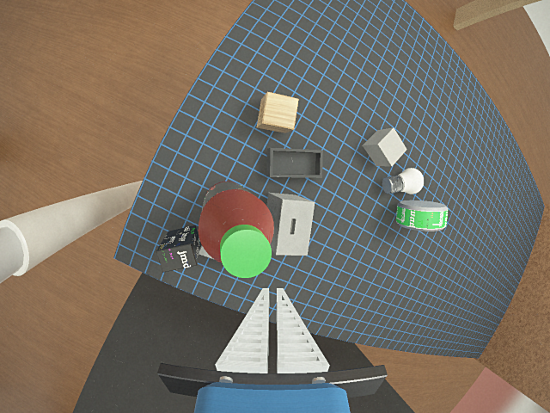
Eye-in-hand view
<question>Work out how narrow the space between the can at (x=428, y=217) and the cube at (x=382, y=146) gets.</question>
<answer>approximately 6.3 centimetres</answer>
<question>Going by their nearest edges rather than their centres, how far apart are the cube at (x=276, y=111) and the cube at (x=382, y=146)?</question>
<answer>approximately 12.1 centimetres</answer>
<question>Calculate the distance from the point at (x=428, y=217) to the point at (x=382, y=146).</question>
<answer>approximately 12.1 centimetres</answer>
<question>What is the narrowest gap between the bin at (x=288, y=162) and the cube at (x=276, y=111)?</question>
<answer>approximately 2.2 centimetres</answer>
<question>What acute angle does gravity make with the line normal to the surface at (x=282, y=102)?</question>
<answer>approximately 0 deg</answer>
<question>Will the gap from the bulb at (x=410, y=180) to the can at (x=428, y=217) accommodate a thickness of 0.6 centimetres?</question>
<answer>yes</answer>
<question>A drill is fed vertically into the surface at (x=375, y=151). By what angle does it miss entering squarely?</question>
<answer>approximately 90 deg</answer>
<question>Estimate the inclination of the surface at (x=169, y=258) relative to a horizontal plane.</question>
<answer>approximately 0 deg</answer>
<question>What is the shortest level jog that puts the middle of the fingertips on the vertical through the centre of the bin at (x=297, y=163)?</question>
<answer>approximately 10.6 centimetres</answer>
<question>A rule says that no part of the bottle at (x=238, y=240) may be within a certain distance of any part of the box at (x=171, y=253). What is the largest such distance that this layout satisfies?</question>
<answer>approximately 1.9 centimetres</answer>
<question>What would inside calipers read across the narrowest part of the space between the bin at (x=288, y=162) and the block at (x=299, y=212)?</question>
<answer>approximately 2.1 centimetres</answer>
